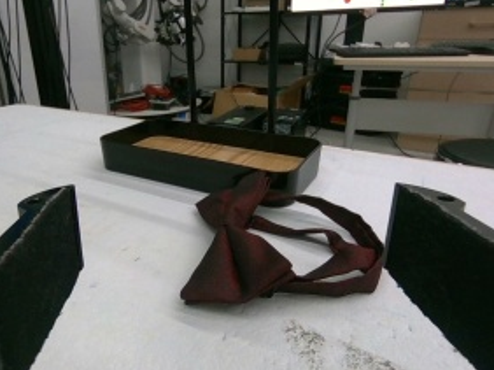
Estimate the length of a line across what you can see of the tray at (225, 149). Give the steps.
Real size ≈ 19.7 cm
Edge pixels: (101, 146), (315, 171)
Size in pixels = sqrt((315 - 101)^2 + (171 - 146)^2) = 215 px
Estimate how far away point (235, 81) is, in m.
3.38
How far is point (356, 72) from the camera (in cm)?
163.1
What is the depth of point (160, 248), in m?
0.25
